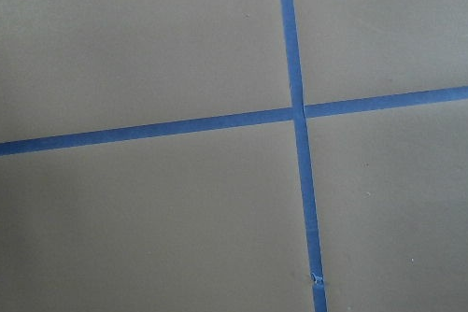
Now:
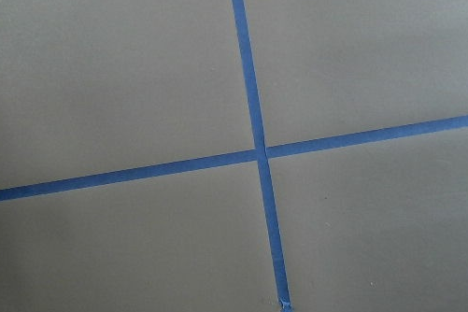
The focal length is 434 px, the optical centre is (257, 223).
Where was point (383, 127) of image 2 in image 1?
[435, 88]
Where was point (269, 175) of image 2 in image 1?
[306, 136]
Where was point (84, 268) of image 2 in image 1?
[99, 232]
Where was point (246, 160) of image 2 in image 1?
[281, 119]
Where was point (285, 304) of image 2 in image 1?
[317, 279]
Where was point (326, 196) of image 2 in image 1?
[368, 163]
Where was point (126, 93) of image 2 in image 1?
[150, 39]
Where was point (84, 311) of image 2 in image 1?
[98, 279]
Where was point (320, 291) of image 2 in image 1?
[356, 266]
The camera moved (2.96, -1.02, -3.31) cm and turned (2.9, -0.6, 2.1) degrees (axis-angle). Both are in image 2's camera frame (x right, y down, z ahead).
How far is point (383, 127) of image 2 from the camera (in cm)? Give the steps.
Match in image 1: (435, 88)
Lens distortion: small
Corrected for the turn = (435, 88) rotated by (-2.9, 0.6, -2.1) degrees = (433, 105)
Shift in x = 433 − 383 = 50 px
Pixels from centre = 433 − 257 = 176 px
Depth = (focal length × move right − pixels from centre × move ahead) / shift = (434 × 2.96 − 176 × (-3.31)) / 50 = (1284.64 − (-582.56)) / 50 = 1867.2 / 50 = 37.3 cm
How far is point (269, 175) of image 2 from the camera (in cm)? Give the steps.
Match in image 1: (306, 136)
Lens distortion: small
Corrected for the turn = (306, 136) rotated by (-2.9, 0.6, -2.1) degrees = (307, 157)
Shift in x = 307 − 269 = 38 px
Pixels from centre = 307 − 257 = 50 px
Depth = (focal length × move right − pixels from centre × move ahead) / shift = (434 × 2.96 − 50 × (-3.31)) / 38 = (1284.64 − (-165.5)) / 38 = 1450.14 / 38 = 38.2 cm
